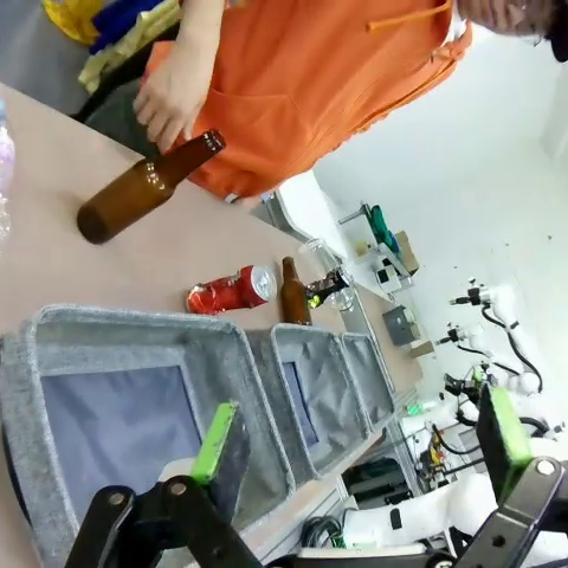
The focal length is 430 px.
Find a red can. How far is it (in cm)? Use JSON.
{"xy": [249, 289], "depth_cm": 53.5}
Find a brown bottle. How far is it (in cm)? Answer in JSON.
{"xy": [147, 186], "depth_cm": 42.1}
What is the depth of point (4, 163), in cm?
31.8
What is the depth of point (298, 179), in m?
1.550
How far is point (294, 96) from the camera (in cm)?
65.5
